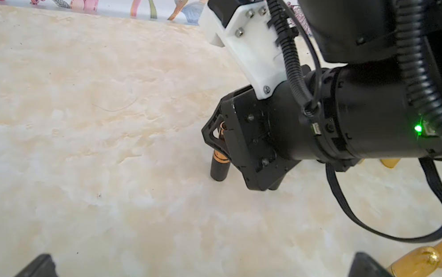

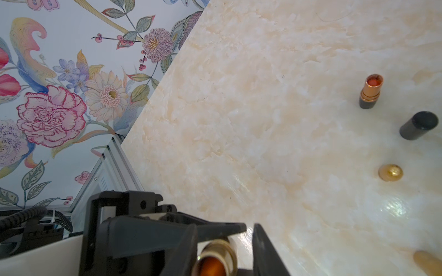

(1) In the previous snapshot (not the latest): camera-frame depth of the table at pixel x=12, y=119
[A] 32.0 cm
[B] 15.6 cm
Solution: A
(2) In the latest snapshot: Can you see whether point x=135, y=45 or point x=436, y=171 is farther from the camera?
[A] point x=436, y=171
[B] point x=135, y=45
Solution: B
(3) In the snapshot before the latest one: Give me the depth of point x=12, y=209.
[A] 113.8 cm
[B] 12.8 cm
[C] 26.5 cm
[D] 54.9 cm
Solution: C
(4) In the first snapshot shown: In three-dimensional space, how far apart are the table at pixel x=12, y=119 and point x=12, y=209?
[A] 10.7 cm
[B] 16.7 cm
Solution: A
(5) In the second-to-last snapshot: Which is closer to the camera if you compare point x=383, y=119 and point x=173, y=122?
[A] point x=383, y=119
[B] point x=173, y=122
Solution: A
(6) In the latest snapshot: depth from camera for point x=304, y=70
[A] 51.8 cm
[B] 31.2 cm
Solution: B
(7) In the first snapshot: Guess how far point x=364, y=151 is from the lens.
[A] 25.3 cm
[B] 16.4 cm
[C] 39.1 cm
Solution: B
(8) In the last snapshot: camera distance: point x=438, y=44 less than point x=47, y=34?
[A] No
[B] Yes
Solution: B
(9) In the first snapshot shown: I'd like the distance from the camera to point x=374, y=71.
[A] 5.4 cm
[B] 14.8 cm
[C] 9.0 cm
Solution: B
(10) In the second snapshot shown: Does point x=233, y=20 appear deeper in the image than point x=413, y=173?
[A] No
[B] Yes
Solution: B
